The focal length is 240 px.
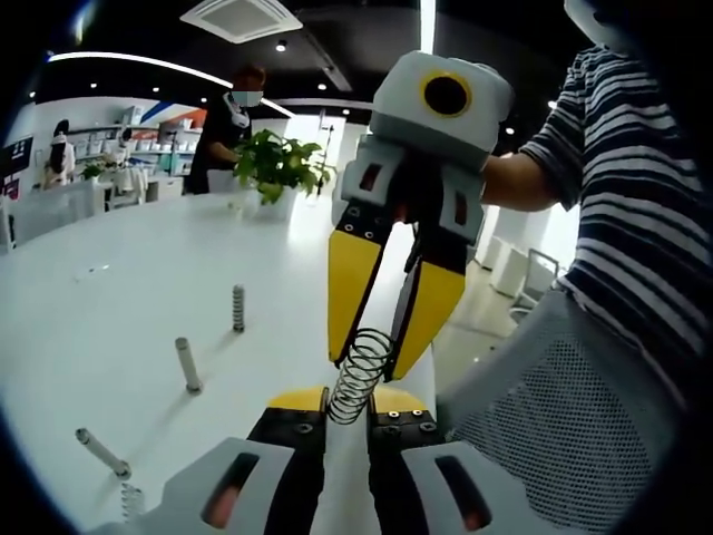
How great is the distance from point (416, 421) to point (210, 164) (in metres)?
1.513

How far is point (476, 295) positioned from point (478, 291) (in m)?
0.261

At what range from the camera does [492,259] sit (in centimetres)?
427.3

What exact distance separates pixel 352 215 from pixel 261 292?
0.280m

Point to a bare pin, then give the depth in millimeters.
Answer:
(188, 365), 143 millimeters

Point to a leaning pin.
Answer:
(100, 453)

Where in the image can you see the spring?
[359, 377]

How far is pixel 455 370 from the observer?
154.8cm

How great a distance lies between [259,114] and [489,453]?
6515 millimetres

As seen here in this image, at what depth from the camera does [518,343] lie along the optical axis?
17.4 centimetres

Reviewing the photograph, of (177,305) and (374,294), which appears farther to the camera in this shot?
(374,294)

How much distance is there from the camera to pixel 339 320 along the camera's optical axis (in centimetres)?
7.8

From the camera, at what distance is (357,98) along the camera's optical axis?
404.4 centimetres

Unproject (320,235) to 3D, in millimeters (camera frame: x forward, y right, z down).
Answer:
(711, -103, -124)

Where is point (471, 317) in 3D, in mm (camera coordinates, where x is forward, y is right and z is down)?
(2408, 1334, 462)

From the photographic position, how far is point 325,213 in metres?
1.127

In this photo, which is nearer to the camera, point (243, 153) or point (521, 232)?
point (243, 153)

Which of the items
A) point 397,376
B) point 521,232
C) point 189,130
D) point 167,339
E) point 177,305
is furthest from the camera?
point 521,232

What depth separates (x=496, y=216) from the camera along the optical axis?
14.095 ft

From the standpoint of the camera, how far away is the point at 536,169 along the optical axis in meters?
0.243
